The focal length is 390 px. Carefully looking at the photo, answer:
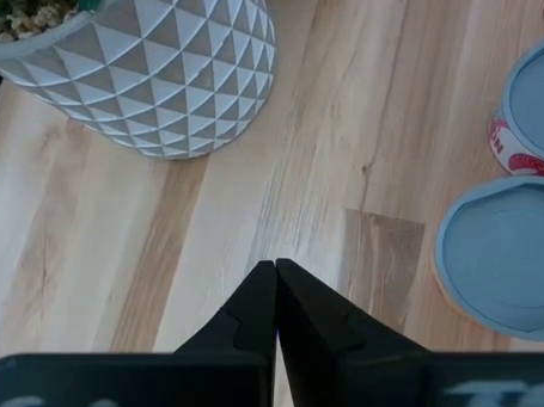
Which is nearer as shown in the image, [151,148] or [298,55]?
[151,148]

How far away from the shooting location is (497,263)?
168mm

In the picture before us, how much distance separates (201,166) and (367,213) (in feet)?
0.35

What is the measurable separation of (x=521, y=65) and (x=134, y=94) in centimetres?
17.0

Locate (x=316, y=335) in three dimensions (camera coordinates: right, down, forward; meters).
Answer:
(0.008, 0.023, 0.068)

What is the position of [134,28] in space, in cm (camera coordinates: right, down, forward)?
(-5.1, -6.5, 13.9)

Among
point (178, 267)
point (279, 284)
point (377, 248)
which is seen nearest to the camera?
point (279, 284)

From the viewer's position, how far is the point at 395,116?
0.22 meters

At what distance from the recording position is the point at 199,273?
233 millimetres

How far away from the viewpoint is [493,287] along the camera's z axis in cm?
16.6

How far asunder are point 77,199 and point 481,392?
289mm

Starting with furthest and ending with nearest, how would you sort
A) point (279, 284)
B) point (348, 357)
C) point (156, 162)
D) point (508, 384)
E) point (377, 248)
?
point (156, 162) > point (377, 248) > point (279, 284) > point (348, 357) > point (508, 384)

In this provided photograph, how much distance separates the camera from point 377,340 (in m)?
0.06

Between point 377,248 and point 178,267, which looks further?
point 178,267

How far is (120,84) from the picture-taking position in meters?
0.16

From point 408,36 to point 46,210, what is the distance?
275 mm

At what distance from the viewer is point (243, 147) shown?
9.65 inches

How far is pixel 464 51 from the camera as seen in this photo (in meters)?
0.22

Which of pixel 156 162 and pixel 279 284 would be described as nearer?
pixel 279 284

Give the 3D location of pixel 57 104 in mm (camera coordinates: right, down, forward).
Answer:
(-101, -47, 174)

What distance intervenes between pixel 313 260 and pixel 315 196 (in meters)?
0.04

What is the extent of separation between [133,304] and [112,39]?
0.17m

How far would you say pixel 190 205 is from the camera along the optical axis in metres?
0.25
